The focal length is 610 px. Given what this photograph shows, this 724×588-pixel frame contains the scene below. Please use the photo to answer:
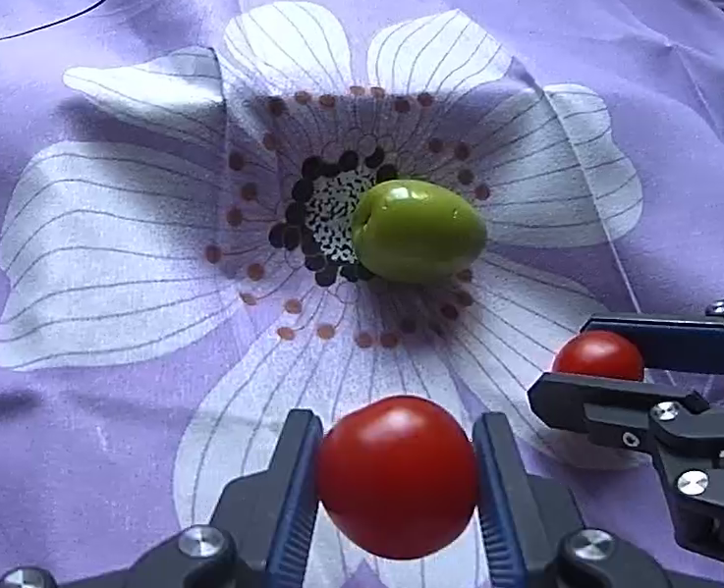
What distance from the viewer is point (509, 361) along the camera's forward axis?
193mm

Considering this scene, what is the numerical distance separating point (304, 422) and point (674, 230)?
17.0 cm

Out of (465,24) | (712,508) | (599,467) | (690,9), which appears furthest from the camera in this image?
(690,9)

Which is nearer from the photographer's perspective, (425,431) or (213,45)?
(425,431)

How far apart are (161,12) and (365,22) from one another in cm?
9.2

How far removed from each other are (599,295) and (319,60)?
0.137m

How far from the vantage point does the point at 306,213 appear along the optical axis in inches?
7.93

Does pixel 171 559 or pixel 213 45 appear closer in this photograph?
pixel 171 559

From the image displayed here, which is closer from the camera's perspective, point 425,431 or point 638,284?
point 425,431

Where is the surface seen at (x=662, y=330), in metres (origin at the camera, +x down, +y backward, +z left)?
(0.012, -0.171, -0.093)

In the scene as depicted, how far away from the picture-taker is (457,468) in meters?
0.105

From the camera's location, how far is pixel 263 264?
0.194m

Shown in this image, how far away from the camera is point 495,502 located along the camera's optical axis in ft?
0.297

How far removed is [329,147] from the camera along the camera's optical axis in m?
0.202

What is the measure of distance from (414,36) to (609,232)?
121 millimetres

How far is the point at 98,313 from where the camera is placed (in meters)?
0.149

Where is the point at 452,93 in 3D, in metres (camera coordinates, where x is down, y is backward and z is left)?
(-0.075, -0.215, -0.033)

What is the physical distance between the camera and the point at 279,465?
10.0cm

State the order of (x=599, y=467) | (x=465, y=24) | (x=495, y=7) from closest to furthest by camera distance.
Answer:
1. (x=599, y=467)
2. (x=465, y=24)
3. (x=495, y=7)

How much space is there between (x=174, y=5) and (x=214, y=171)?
102mm

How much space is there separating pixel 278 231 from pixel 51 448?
0.339 feet

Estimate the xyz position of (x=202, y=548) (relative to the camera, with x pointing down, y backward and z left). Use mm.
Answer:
(36, -77, 23)

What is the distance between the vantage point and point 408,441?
4.11 inches
